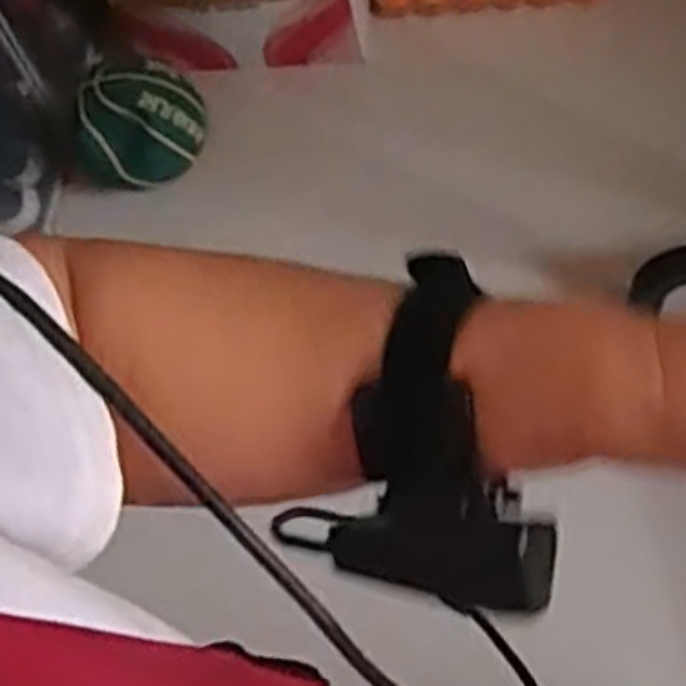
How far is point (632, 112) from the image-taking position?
1778 mm

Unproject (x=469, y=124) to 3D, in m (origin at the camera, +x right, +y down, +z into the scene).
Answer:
(0.222, -0.384, 1.859)

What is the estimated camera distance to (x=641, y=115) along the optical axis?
5.818 feet

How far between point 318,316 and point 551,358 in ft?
0.237

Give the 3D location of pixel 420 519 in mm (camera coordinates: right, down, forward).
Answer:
(26, 54, 353)

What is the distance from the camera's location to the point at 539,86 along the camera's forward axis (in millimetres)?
1814

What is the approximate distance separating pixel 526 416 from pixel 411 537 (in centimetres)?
7.1

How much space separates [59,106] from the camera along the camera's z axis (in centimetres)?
166.7

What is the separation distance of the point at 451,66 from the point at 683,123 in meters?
0.411

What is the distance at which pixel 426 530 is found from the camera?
35.4 cm

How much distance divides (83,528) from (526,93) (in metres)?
1.640

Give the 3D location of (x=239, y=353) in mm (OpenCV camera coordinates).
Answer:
(-29, 2, 325)

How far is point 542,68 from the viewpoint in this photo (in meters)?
1.802

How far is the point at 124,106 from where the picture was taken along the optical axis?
5.160ft

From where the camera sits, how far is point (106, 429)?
31.7cm

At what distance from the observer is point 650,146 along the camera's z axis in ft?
5.857

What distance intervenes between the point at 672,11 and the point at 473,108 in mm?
380

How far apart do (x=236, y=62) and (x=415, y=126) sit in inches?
12.77
